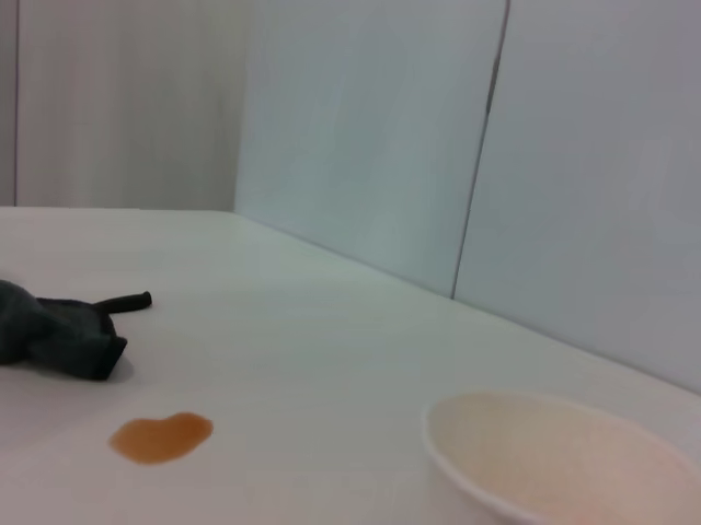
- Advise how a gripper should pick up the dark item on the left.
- Pinch a raised fold of the fabric and lift it gently.
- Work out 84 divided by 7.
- 12
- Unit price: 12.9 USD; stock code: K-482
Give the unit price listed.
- 12.9 USD
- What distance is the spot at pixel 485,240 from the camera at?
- 0.595 m
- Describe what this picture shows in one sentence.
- A white surface holds a crumpled dark cloth, an orange-brown patch and part of a pale rounded object, with light grey panels behind.
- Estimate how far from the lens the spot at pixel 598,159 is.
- 0.513 m
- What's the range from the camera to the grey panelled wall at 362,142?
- 0.696 m
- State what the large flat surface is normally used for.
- Putting things on
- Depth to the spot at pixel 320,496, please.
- 0.292 m
